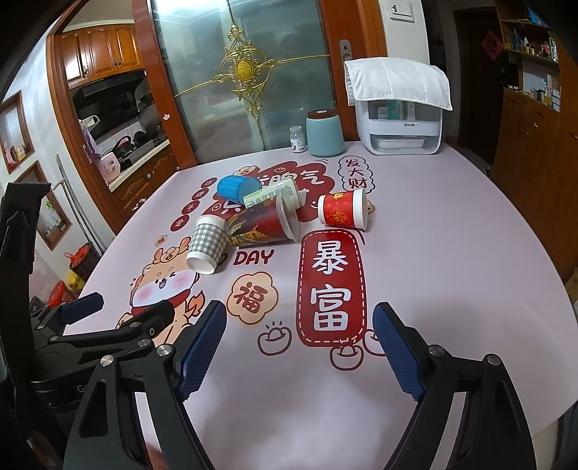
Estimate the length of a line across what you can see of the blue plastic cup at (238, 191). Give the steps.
Physical span ≈ 6.6 cm
Opposite edges: (236, 204), (241, 175)
Span in the image = √((241 - 236)² + (204 - 175)²) = 29 px
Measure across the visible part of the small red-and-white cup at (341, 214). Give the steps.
Physical span ≈ 6.1 cm
Opposite edges: (340, 227), (344, 191)
Span in the image = √((344 - 340)² + (227 - 191)²) = 36 px
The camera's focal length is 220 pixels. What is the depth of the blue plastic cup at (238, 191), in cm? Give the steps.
Depth = focal length · physical span / span in the image = 220 · 6.6 / 29 = 50.1 cm
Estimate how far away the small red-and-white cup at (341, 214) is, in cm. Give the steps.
Depth = focal length · physical span / span in the image = 220 · 6.1 / 36 = 37.3 cm
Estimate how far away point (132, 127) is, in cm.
161.2
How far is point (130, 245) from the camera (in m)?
0.493
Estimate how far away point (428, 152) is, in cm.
56.2
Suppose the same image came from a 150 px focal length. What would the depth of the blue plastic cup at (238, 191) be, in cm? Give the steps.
Depth = focal length · physical span / span in the image = 150 · 6.6 / 29 = 34.1 cm
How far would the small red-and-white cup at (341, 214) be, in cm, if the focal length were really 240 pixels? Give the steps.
Depth = focal length · physical span / span in the image = 240 · 6.1 / 36 = 40.7 cm
